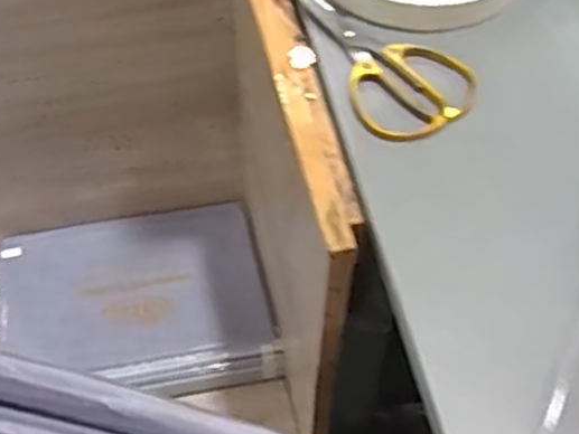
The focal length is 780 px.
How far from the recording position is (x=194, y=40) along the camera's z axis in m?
0.720

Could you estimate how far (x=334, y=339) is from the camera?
1.792 feet

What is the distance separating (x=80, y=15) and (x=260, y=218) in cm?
29.9

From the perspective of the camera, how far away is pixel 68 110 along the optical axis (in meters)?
0.746

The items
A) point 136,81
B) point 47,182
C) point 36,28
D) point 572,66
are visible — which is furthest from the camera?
point 47,182

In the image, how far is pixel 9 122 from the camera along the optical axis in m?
0.750

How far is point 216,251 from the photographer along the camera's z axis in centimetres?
86.7

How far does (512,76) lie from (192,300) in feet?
1.418

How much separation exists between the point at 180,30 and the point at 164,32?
16 millimetres

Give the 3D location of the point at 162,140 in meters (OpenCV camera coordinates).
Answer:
(-0.133, -0.081, 0.811)

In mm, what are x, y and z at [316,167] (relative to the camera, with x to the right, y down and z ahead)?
(17, -31, 487)

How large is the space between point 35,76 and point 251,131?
0.747 ft

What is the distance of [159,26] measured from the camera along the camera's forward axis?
69.1 centimetres

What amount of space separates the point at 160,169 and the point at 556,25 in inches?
17.23

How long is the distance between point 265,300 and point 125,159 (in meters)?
0.212

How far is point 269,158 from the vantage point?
0.829m

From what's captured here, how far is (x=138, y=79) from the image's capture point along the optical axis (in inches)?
29.00

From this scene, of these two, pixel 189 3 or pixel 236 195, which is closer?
pixel 189 3

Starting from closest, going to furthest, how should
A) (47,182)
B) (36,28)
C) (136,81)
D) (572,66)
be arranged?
(572,66)
(36,28)
(136,81)
(47,182)

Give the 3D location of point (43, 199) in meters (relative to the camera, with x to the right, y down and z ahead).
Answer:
(-0.273, -0.019, 0.855)

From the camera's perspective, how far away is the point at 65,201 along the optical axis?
0.862 metres

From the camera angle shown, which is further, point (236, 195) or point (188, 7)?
point (236, 195)

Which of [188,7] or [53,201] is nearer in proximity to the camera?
[188,7]
